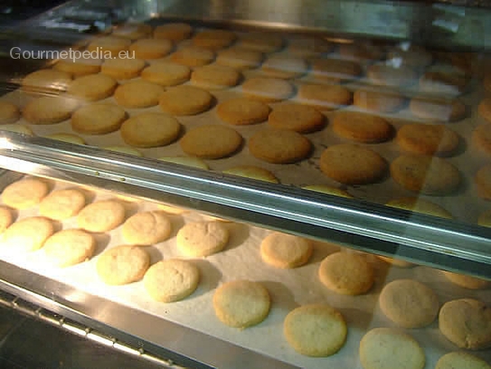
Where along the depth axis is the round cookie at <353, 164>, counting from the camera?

515 mm

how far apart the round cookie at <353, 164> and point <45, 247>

250 mm

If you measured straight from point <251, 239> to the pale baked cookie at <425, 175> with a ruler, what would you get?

143 mm

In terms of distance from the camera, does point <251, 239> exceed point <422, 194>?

Yes

